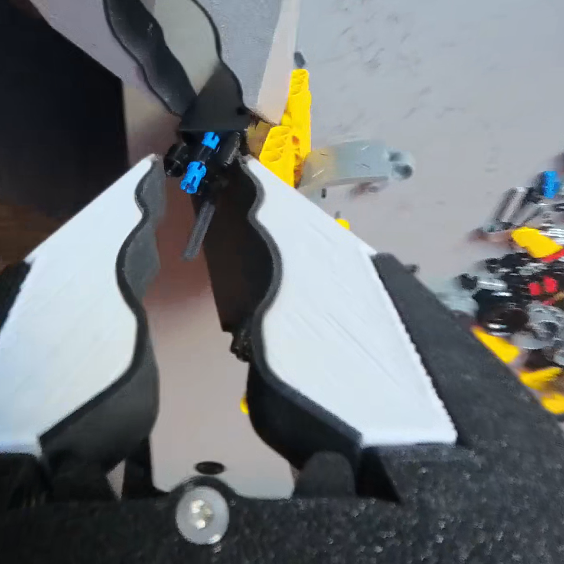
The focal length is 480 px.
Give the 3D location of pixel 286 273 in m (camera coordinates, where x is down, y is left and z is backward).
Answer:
(-0.003, 0.000, -0.093)

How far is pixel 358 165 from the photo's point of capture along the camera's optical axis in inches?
6.51

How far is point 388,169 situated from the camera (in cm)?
16.4

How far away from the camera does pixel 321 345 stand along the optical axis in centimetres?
8.1

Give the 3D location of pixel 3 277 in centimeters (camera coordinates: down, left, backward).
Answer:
(-0.1, 5.2, -8.3)

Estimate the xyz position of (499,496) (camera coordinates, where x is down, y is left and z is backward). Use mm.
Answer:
(25, -25, -67)

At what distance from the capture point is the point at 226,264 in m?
0.174

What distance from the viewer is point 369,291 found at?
0.303 ft

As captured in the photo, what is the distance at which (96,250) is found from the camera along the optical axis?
0.092 meters

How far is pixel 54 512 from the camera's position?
0.053 m

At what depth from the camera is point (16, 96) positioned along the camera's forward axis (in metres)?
0.300

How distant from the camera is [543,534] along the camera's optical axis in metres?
0.064
